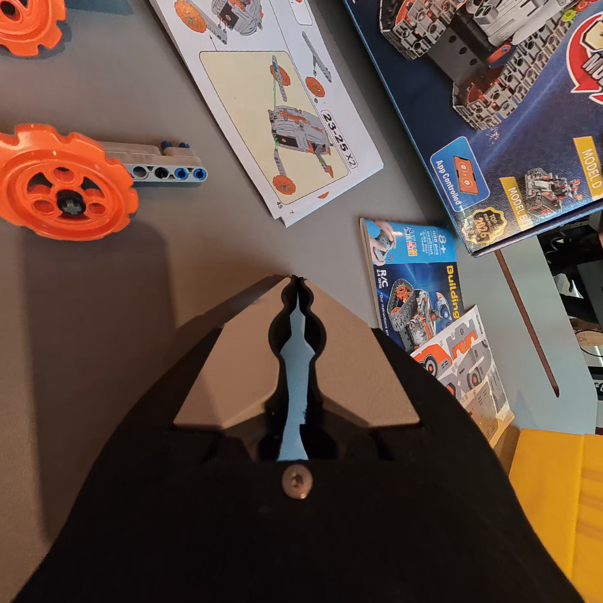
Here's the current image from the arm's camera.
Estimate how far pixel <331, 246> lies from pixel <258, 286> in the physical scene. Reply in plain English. Roughly 63 mm.
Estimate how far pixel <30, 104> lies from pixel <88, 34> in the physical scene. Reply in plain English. Roughly 46 mm.
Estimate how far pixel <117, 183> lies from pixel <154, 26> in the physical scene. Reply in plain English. Roughly 107 mm.
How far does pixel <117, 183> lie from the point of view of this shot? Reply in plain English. 92 mm, roughly.
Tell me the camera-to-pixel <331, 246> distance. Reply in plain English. The camera is 176 mm from pixel <331, 246>.
